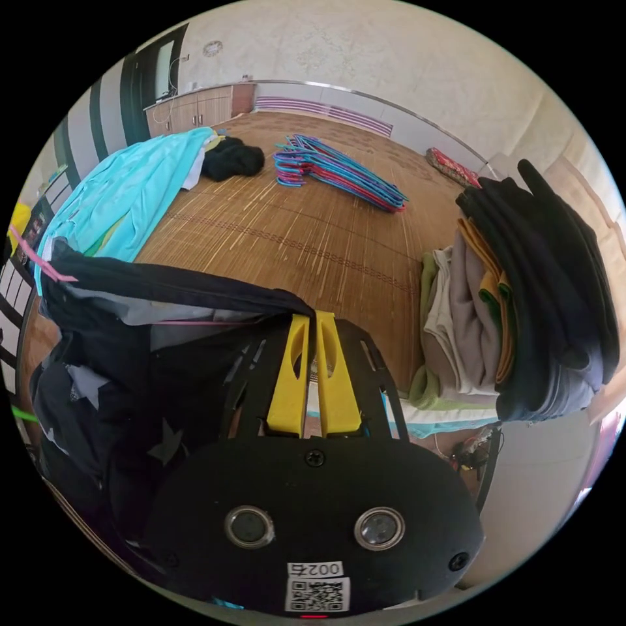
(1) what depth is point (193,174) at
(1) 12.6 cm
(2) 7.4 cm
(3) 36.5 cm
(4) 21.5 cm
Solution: 3
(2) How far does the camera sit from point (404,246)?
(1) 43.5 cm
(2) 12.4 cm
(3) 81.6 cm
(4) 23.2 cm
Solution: 1
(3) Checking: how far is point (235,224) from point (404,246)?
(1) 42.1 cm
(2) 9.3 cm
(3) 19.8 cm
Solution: 1
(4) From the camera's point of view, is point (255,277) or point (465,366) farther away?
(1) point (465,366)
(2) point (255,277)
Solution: 2
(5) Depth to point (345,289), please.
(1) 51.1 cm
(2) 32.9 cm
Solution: 2
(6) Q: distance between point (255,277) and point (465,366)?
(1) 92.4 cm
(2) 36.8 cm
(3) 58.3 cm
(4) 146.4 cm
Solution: 2
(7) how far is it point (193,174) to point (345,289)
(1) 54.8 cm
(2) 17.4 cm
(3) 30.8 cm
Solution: 1
